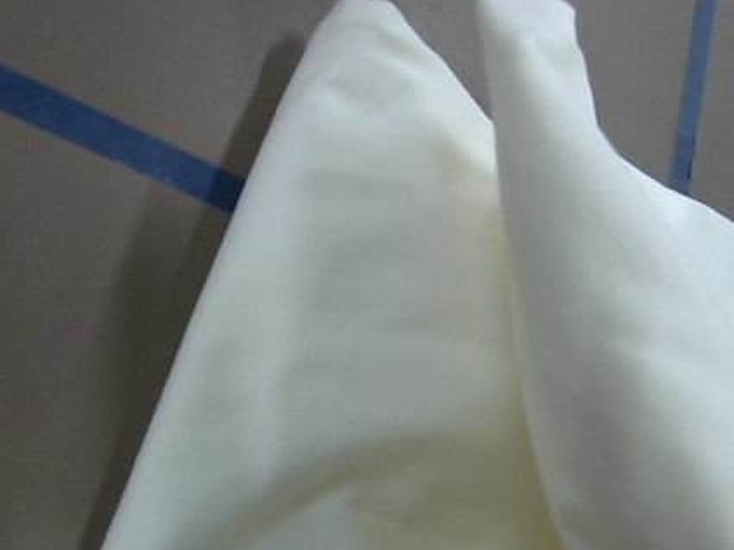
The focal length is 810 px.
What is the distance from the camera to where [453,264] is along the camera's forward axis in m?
0.215

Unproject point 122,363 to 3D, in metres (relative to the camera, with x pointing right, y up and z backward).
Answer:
(-0.055, -0.020, -0.179)

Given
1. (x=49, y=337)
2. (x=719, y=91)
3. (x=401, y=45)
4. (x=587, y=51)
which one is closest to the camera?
(x=49, y=337)

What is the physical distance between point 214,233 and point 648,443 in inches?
4.57

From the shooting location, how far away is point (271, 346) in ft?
0.626

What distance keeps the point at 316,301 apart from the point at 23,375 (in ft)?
0.227

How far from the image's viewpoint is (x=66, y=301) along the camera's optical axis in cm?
17.4

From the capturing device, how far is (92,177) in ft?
0.591

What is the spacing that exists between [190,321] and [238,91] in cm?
6.0

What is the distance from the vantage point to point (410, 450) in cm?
20.4

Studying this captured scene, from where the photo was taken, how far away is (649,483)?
20.1 centimetres

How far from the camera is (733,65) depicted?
12.21 inches

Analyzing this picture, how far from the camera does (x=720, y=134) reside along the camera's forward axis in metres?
0.300

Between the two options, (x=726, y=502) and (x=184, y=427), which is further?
(x=726, y=502)

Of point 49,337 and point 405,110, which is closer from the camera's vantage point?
point 49,337

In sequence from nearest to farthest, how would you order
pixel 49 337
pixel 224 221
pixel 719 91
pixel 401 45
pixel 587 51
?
1. pixel 49 337
2. pixel 224 221
3. pixel 401 45
4. pixel 587 51
5. pixel 719 91

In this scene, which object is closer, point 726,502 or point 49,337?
point 49,337

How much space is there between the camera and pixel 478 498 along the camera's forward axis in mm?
211

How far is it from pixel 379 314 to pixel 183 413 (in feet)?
0.182

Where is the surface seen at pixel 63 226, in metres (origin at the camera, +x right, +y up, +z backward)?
(-0.067, 0.011, -0.176)

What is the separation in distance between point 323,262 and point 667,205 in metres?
0.132

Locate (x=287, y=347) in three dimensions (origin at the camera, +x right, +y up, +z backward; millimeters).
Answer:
(-19, -17, -193)

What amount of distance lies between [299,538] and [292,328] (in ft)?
0.160
